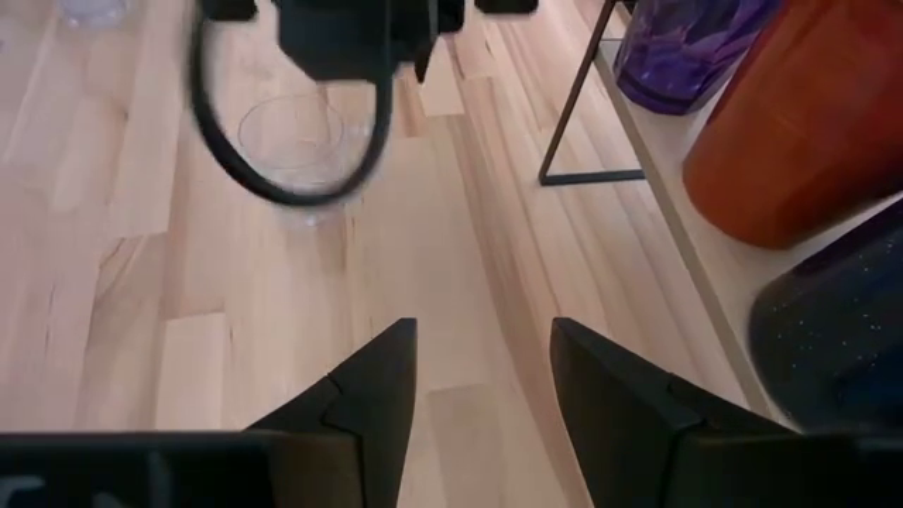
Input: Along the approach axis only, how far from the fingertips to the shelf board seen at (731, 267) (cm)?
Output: Still 11.4 cm.
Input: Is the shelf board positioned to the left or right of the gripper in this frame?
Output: The answer is right.
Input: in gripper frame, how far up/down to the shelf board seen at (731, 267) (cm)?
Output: Go 2.8 cm down.
